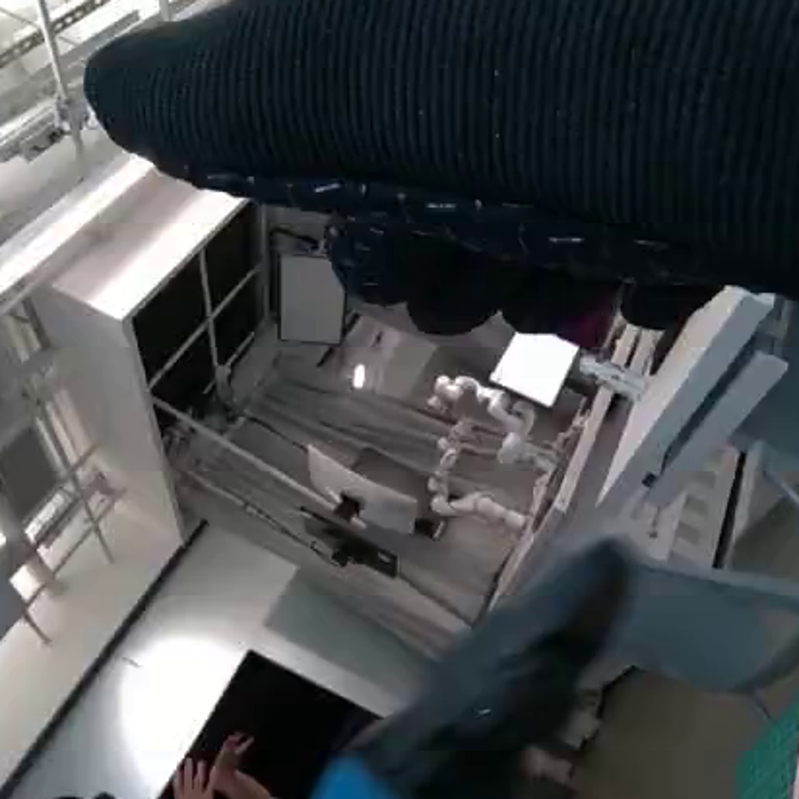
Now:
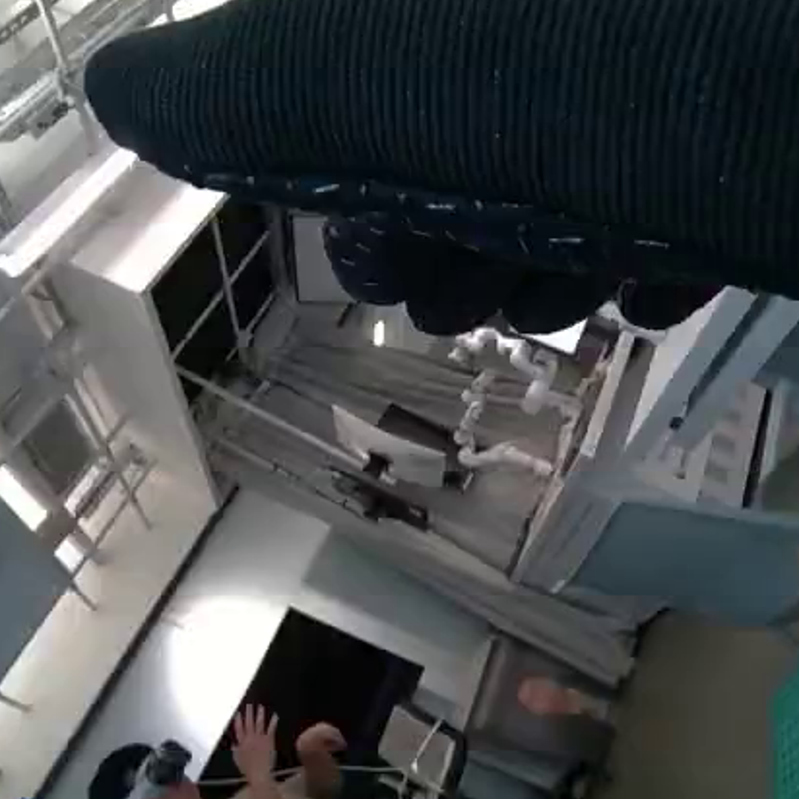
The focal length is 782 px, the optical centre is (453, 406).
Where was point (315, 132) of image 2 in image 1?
on the gripper
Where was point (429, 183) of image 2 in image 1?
on the gripper
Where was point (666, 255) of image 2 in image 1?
on the gripper
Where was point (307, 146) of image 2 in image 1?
on the gripper
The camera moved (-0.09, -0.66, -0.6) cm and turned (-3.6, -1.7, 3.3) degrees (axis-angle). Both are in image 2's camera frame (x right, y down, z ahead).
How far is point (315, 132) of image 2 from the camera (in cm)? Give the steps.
In image 1: it moves with the camera, so can't triangulate
Depth by eye ~ 7.5 cm
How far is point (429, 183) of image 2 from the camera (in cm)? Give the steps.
In image 1: it moves with the camera, so can't triangulate
Depth by eye ~ 7.3 cm
